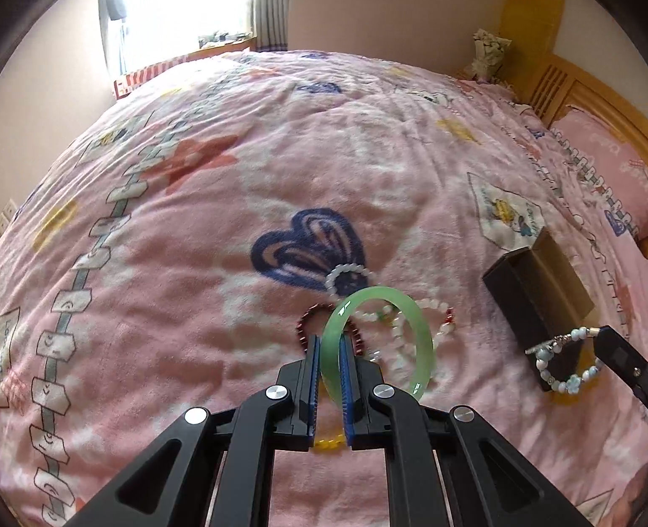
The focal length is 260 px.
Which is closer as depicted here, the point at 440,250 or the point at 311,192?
the point at 440,250

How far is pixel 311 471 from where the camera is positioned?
15.4cm

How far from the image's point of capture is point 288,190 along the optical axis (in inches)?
12.50

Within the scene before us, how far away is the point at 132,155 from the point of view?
364mm

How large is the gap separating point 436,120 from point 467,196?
1.025ft

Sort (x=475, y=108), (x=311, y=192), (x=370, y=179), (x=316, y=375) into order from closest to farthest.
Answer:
(x=316, y=375), (x=311, y=192), (x=370, y=179), (x=475, y=108)

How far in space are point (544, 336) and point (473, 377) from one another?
8.5 centimetres

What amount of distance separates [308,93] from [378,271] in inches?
21.28

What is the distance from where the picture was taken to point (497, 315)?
0.248 metres

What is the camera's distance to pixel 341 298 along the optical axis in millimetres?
250

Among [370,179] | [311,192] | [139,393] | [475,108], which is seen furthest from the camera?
[475,108]

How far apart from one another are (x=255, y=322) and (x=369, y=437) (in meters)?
0.179

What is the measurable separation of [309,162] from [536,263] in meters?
0.341

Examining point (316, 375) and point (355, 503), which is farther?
point (355, 503)

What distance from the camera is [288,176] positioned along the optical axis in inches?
13.06

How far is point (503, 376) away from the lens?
0.208 metres

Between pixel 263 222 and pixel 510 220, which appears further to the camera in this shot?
pixel 510 220

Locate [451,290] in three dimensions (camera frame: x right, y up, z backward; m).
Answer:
(0.142, -0.028, -0.263)

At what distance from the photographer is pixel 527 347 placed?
0.629ft

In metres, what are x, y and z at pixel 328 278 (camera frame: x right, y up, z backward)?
(0.005, -0.015, -0.261)

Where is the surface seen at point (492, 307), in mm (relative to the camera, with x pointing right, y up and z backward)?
(196, -48, -253)

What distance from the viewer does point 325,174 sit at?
342 mm

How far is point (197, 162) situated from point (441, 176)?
1.262ft
